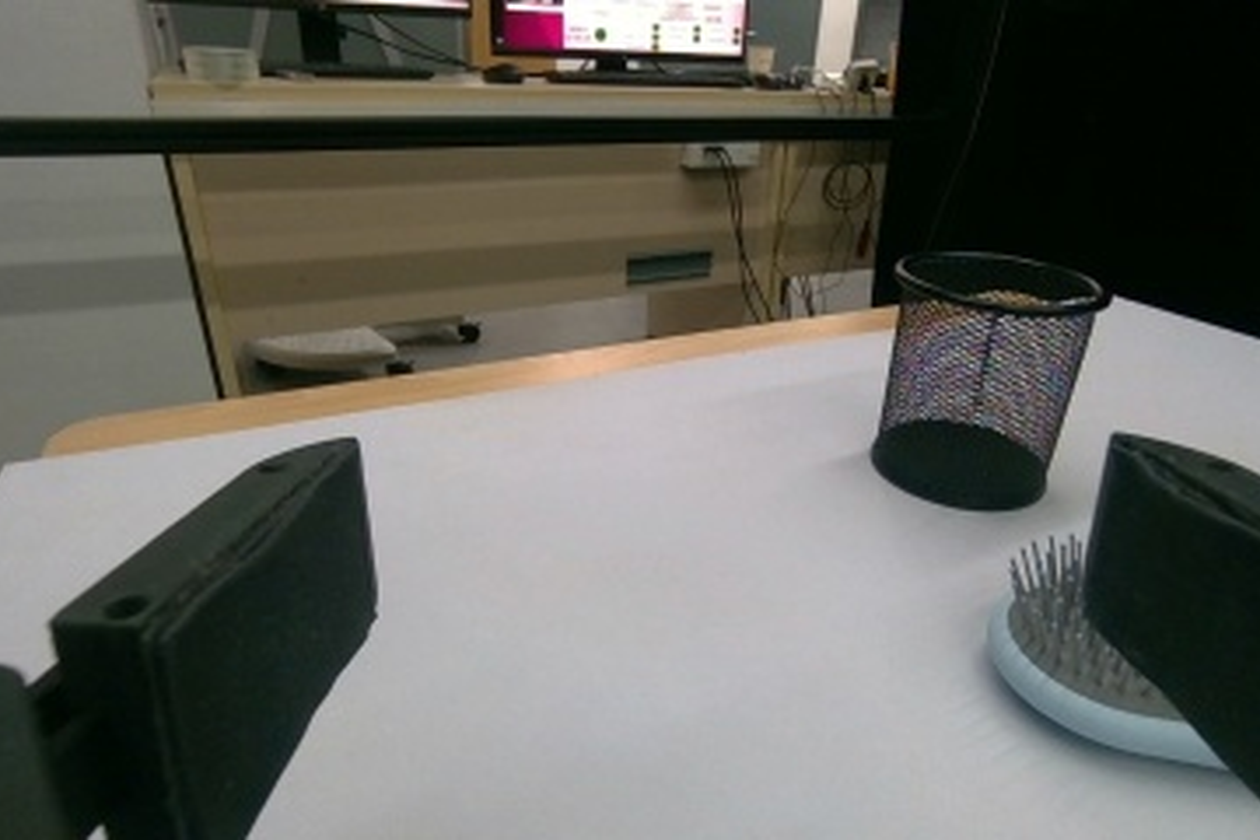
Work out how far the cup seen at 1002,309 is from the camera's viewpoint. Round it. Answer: It's 30 cm away.
